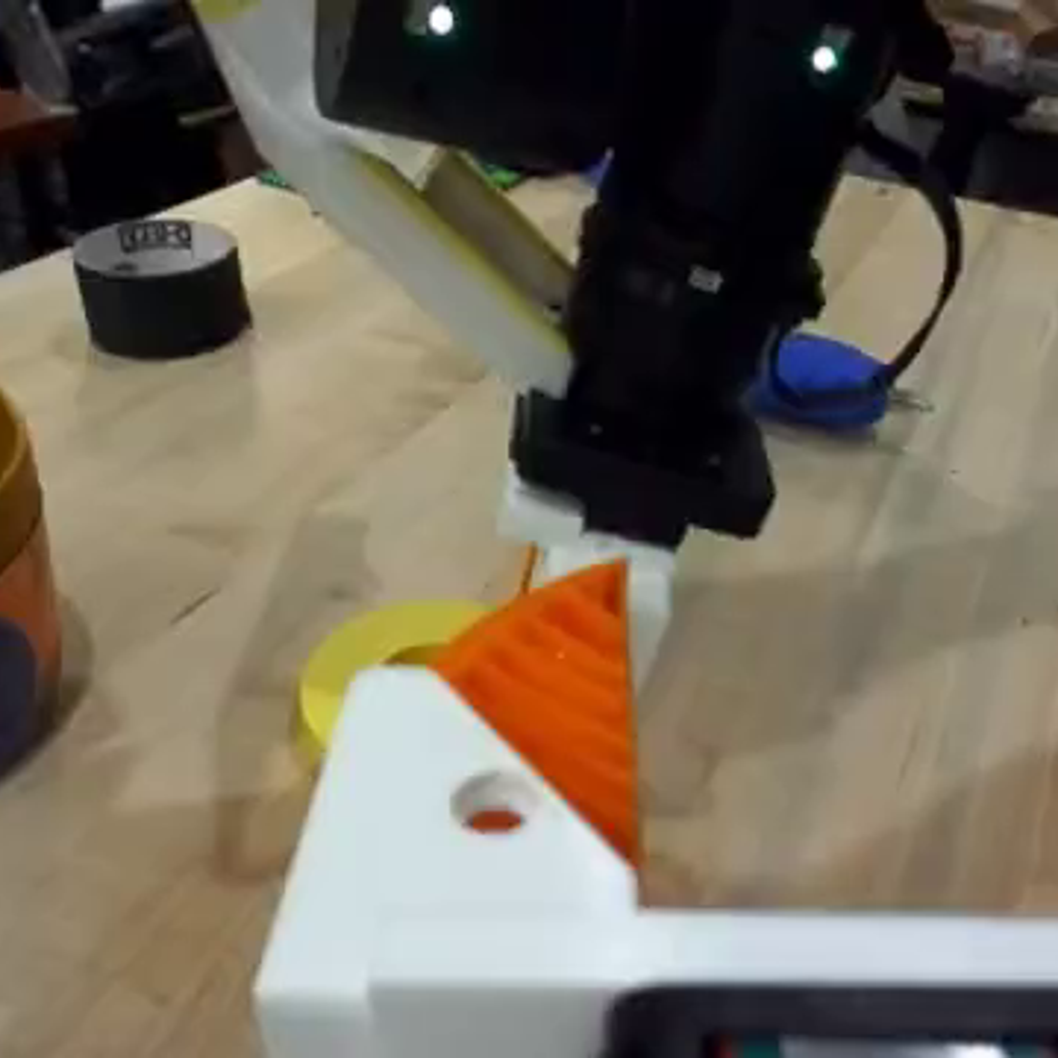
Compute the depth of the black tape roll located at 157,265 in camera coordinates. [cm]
57.4 centimetres.

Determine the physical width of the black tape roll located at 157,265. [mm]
81 millimetres.

